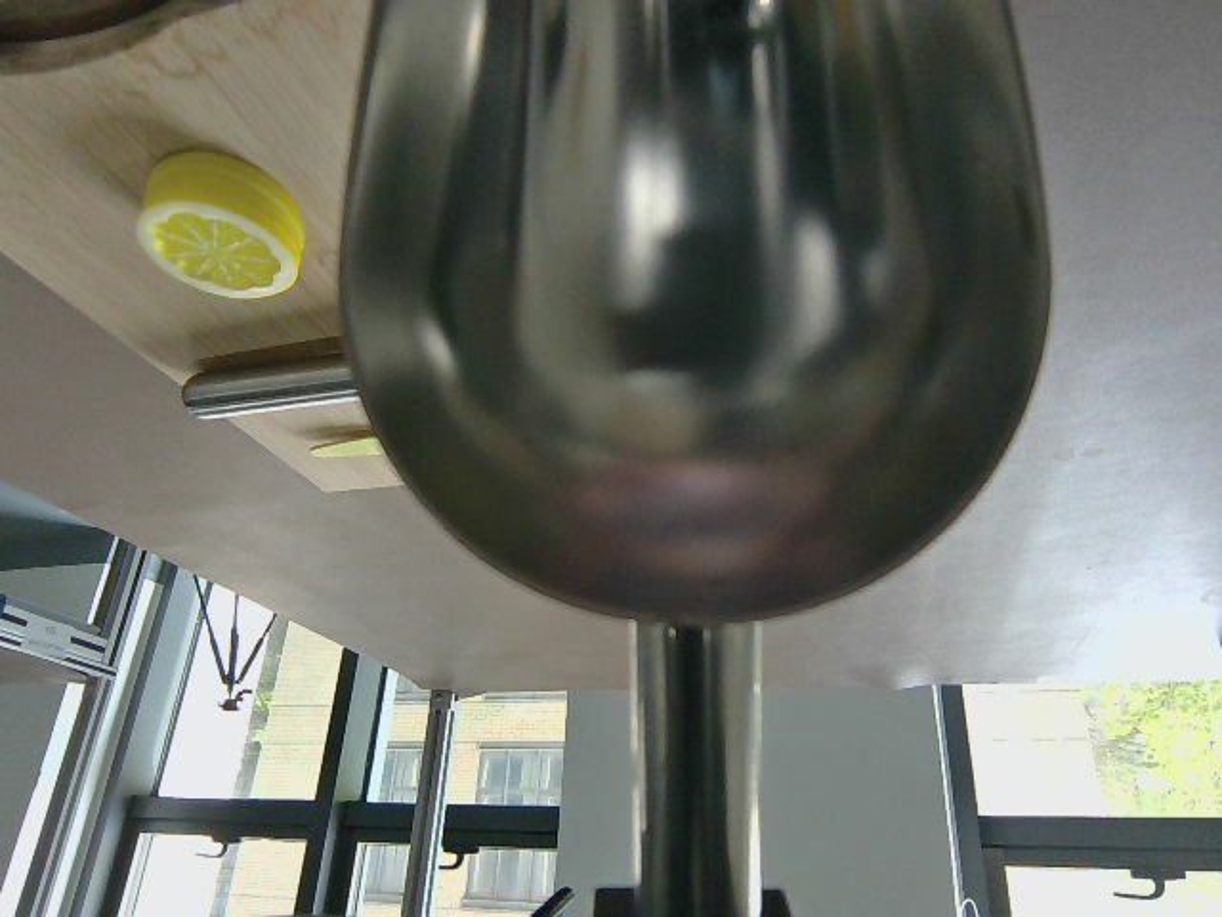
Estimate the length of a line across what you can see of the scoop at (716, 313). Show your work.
Real span ≈ 9.0 cm
Endpoints: (346, 313), (1047, 313)
Span in the image = 1047 - 346 = 701 px
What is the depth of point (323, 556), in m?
0.753
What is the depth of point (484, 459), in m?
0.101
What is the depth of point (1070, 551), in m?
0.670
